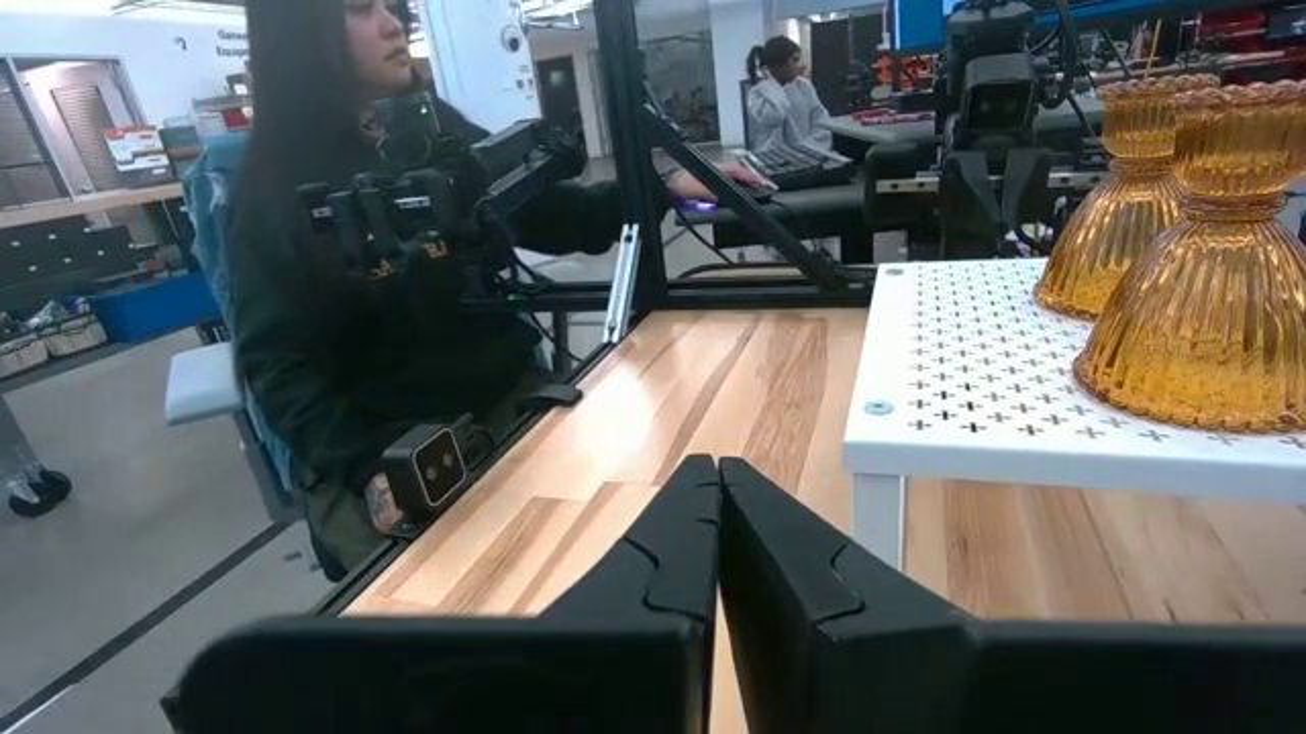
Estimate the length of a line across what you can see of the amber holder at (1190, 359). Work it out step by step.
Real span ≈ 9.7 cm
Edges: (1189, 92), (1189, 425)
Span in pixels = 425 − 92 = 333 px
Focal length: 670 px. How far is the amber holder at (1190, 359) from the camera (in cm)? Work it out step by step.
Distance from the camera = focal length × real span / span in pixels = 670 × 9.7 / 333 = 19.5 cm
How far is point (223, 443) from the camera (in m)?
2.137
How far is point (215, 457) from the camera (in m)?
2.046
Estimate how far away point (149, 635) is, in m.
1.313
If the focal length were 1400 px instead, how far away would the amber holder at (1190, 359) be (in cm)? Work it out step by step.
Distance from the camera = focal length × real span / span in pixels = 1400 × 9.7 / 333 = 40.8 cm
